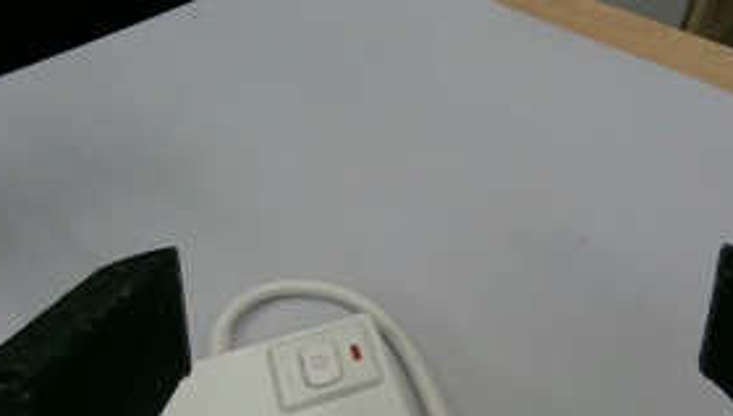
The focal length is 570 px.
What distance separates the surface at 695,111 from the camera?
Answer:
34.0 centimeters
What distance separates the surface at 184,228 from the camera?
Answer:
29.4 centimeters
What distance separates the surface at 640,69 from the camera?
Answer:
37.5 centimeters
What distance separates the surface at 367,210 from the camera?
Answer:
29.5 centimeters
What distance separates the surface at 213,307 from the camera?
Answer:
25.8 centimeters
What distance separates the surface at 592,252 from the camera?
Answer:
26.7 centimeters
